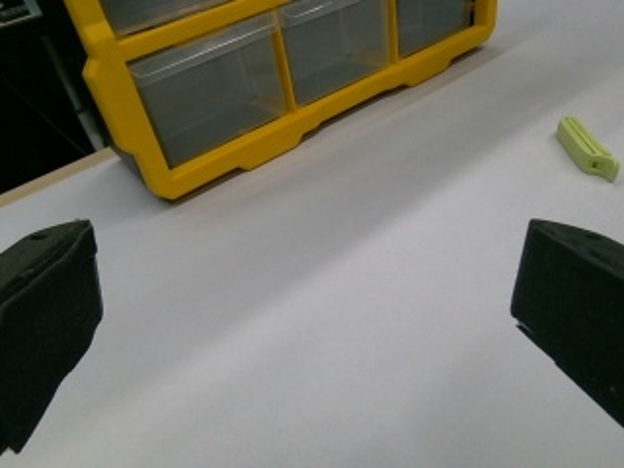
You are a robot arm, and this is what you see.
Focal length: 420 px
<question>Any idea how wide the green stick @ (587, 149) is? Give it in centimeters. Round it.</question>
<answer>About 2 centimeters.</answer>
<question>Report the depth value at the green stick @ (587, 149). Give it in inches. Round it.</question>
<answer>About 10 inches.</answer>
